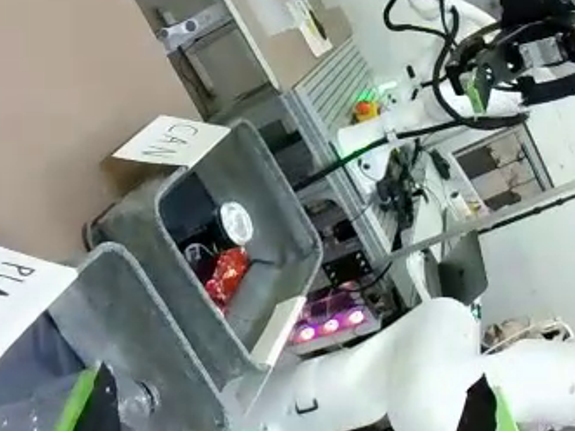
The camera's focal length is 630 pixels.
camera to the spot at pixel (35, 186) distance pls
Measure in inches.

23.5 in

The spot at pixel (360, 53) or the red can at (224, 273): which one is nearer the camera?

the red can at (224, 273)

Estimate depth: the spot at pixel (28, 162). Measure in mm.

599 mm

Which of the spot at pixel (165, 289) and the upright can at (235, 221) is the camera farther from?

the upright can at (235, 221)

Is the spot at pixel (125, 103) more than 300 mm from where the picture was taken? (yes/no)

yes

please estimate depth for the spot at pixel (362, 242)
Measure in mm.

2070 mm

